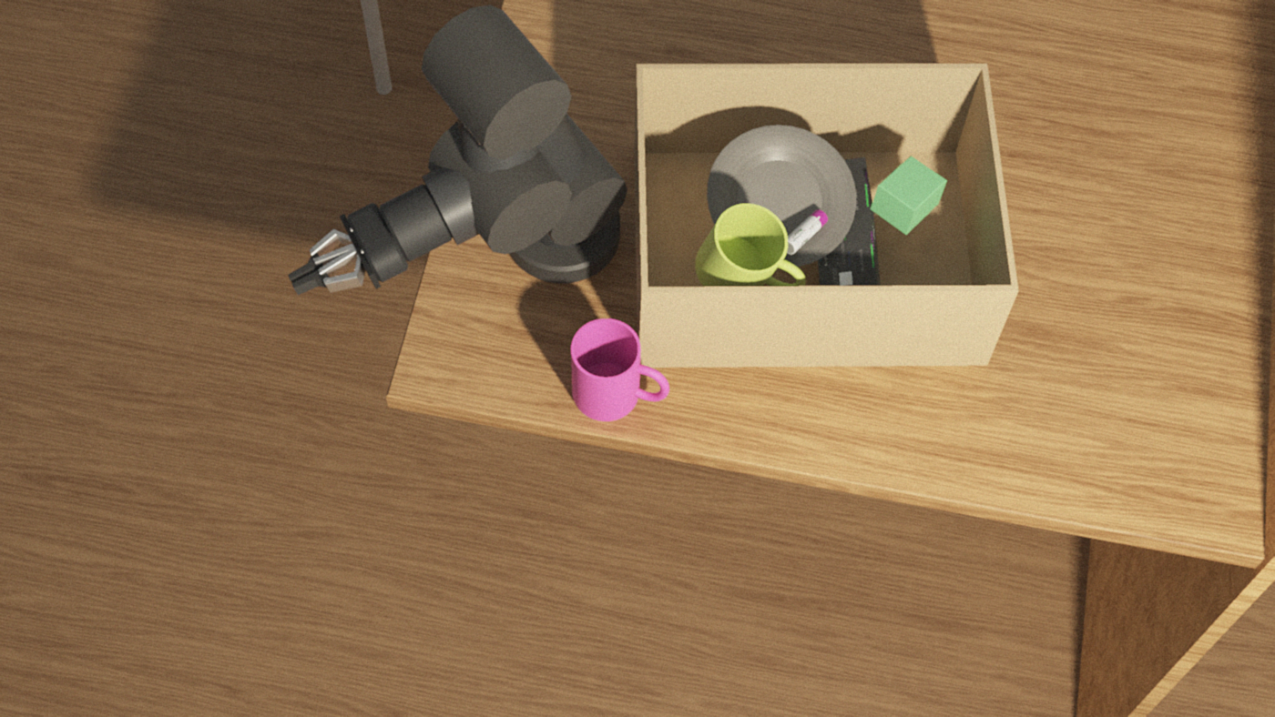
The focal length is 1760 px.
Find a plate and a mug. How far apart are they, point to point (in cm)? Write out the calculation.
Plate: pixel (786, 184), depth ~ 200.2 cm
Mug: pixel (745, 250), depth ~ 195.8 cm
Difference across the image ~ 9.2 cm
Depth difference = 200.2 - 195.8 = 4.4 cm
Total distance = sqrt(difference across the image**2 + depth difference**2) = sqrt(9.2**2 + 4.4**2) = 10.2 cm
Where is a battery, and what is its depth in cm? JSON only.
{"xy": [806, 230], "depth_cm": 195.7}
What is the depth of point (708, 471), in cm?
291.6
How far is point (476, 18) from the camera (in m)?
1.732
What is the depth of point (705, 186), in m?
2.126
